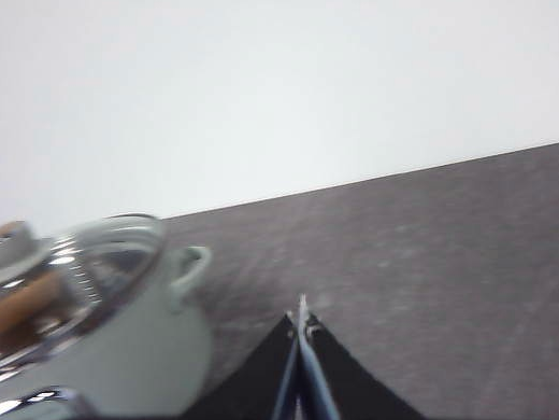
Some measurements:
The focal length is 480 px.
### Estimate the left/right move needed to align the gripper with the steamer at 108,341. Answer in millimeters. Just the number. Count right as positive.
-136

### Along the direction of approach, how far does the steamer at 108,341 lie ahead of the tips? Answer in millimeters. Just the number.
179

### wrist cam says up or down from the tool axis for the steamer at 108,341?
down

